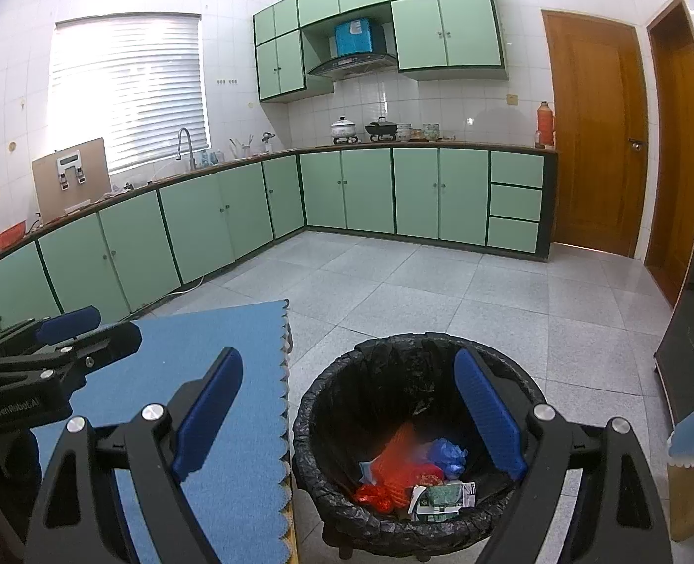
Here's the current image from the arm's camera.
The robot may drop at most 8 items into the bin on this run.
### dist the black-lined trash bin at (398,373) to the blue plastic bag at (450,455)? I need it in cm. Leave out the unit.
18

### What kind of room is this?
A kitchen

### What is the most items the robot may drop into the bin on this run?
8 items

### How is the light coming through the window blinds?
Very bright, almost washed out

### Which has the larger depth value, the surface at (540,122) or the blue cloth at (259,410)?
surface at (540,122)

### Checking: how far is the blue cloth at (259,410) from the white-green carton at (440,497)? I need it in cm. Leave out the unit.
33

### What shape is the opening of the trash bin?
The opening of the bin is round.

